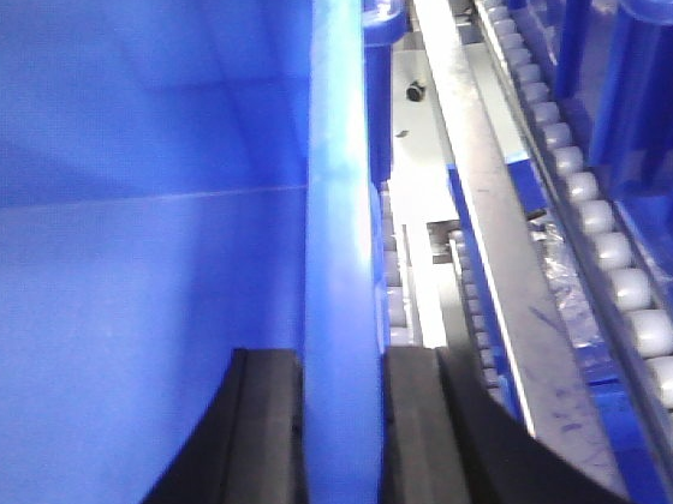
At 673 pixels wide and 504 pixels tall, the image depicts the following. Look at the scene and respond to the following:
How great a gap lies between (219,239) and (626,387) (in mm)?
273

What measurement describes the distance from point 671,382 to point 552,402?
0.271 feet

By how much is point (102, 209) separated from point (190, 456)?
295 millimetres

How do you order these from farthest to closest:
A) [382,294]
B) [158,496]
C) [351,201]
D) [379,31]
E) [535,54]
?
[535,54]
[382,294]
[379,31]
[351,201]
[158,496]

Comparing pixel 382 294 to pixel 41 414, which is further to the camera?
pixel 382 294

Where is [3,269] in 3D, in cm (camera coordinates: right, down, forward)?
(-19.0, 1.0, 34.3)

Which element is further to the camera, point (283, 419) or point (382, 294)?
point (382, 294)

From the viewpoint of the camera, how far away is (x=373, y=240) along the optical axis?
0.141 meters

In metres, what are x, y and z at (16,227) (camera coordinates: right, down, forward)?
(-0.191, -0.015, 0.357)

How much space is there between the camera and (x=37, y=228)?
0.354 meters

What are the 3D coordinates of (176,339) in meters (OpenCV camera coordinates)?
(-0.080, 0.043, 0.300)

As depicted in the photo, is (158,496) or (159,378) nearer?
(158,496)

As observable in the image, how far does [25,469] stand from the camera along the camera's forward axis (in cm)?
28.3

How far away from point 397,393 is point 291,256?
26.1 cm

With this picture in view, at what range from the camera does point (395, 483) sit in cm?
8.3

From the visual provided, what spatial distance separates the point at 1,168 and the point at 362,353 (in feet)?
0.971

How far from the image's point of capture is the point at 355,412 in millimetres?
100

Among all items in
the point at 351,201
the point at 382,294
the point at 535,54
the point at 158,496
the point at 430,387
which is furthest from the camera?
the point at 535,54

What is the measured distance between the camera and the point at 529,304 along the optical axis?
0.377m

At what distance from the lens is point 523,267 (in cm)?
39.9

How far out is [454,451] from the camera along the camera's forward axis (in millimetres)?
88

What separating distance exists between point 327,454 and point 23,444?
0.250m

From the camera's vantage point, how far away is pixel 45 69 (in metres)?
0.282
